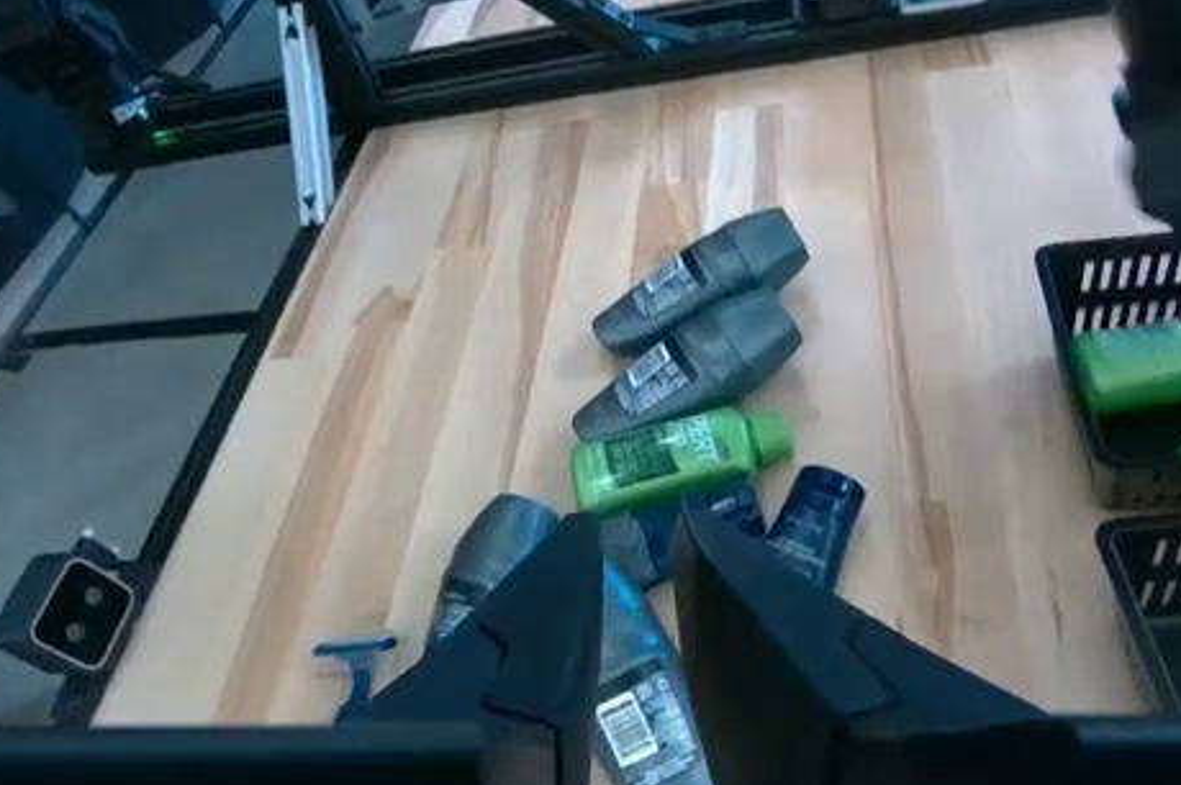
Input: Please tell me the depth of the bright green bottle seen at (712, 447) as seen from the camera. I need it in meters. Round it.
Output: roughly 0.36 m
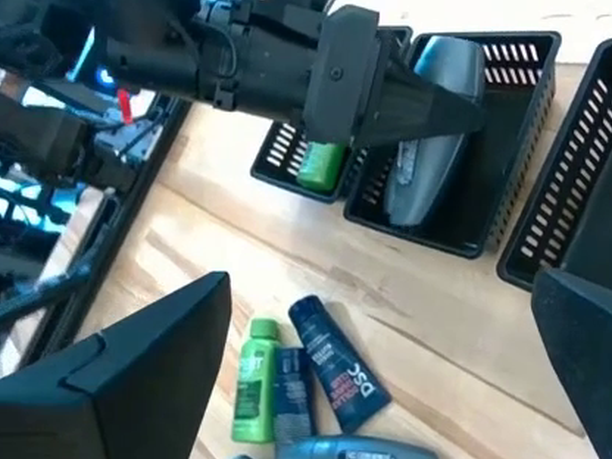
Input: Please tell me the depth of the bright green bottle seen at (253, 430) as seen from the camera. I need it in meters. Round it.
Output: roughly 0.37 m
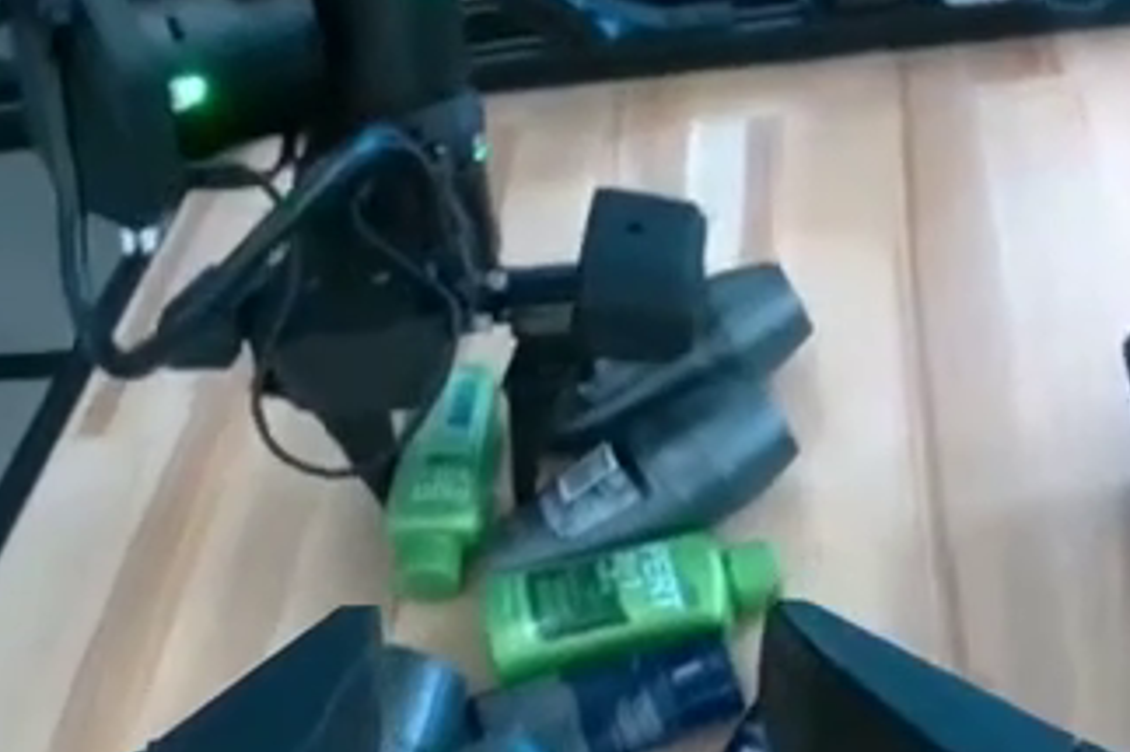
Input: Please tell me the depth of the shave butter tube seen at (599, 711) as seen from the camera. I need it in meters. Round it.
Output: roughly 0.35 m
